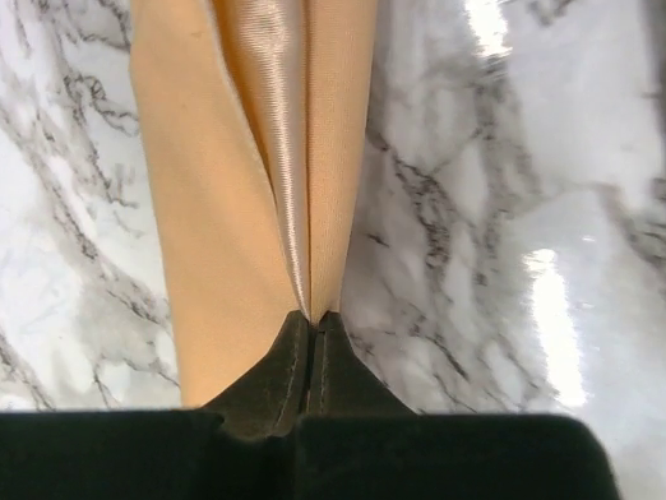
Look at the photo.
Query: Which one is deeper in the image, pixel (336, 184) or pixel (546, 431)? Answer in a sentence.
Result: Pixel (336, 184) is further away.
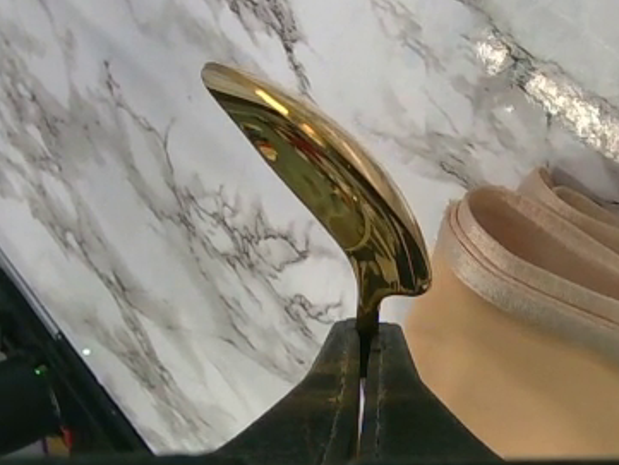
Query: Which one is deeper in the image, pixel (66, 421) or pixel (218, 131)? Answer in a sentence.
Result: Pixel (66, 421) is further away.
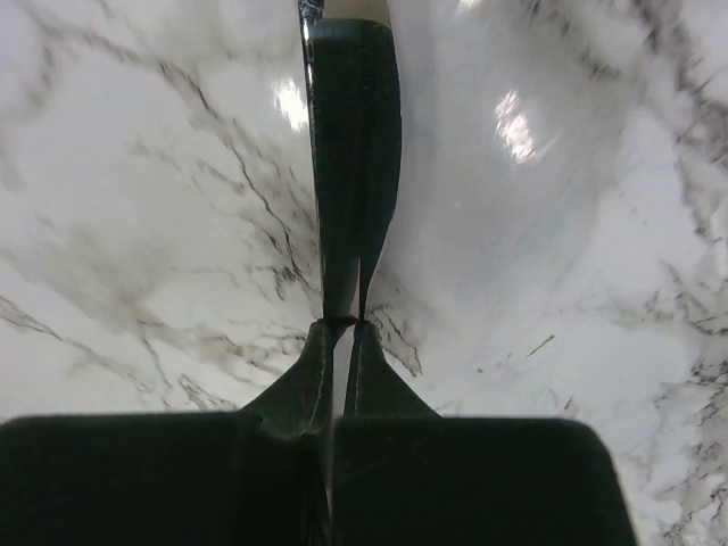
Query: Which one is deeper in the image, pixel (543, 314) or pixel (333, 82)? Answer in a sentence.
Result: Pixel (543, 314) is further away.
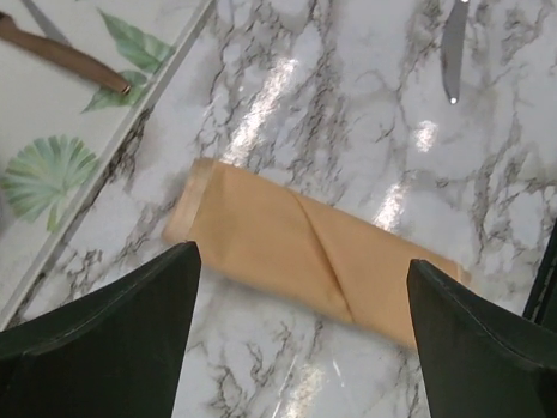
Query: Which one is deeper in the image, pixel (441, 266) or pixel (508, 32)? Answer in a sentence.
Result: Pixel (508, 32) is further away.
